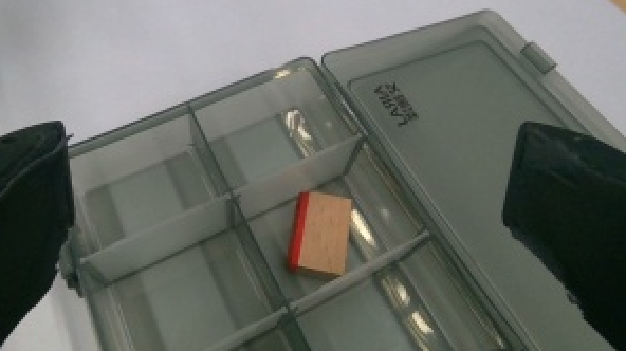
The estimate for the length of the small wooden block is 3.7cm.
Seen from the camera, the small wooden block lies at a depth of 20.5cm.
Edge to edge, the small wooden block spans 2.4cm.
